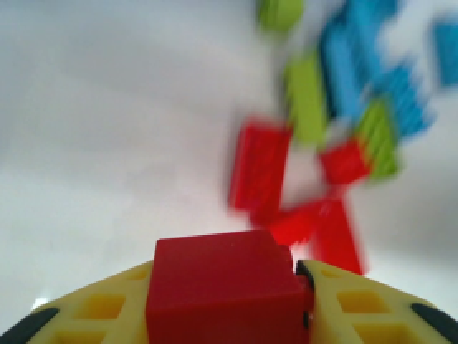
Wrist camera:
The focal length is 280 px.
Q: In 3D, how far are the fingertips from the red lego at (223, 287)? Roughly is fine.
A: About 1 inch
